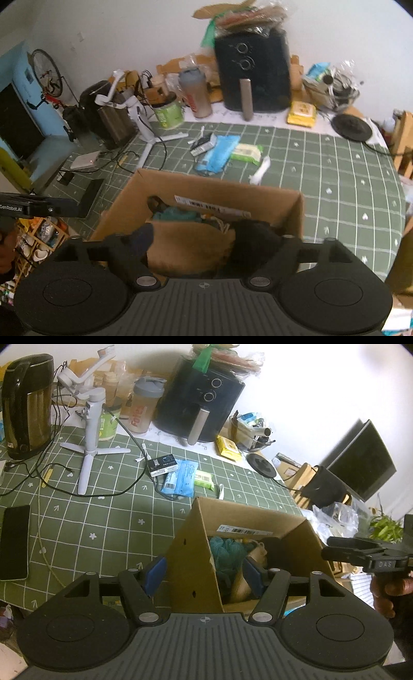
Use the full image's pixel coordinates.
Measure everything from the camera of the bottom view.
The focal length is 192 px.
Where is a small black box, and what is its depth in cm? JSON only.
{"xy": [162, 464], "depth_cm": 46.4}
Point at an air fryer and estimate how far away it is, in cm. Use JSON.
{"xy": [201, 403], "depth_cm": 54.7}
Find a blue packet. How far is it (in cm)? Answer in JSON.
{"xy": [180, 476], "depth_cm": 48.8}
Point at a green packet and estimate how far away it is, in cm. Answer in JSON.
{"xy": [204, 477], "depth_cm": 53.9}
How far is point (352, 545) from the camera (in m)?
0.250
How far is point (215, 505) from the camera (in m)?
0.279
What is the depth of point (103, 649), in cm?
4.0
